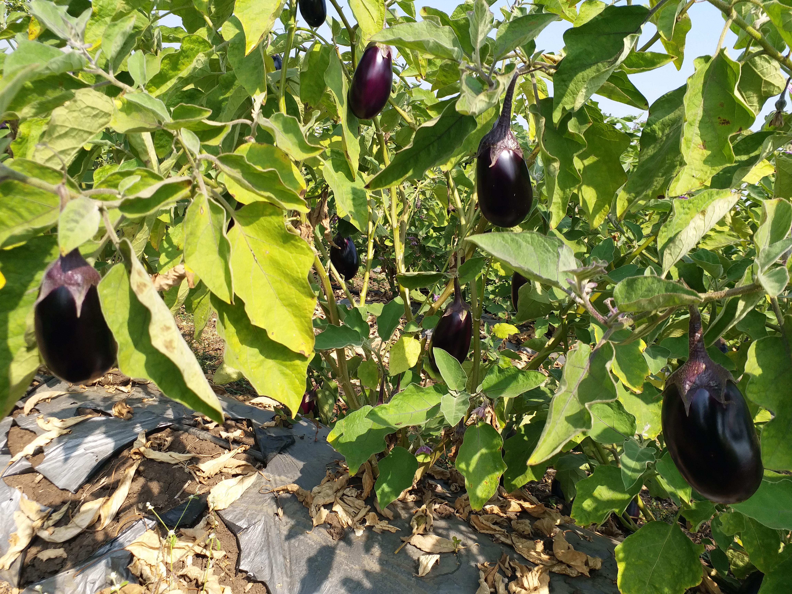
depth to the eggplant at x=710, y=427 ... 19.0in
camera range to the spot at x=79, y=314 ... 15.5in
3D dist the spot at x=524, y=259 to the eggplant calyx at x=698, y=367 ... 8.2in
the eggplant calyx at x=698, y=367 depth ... 19.7in
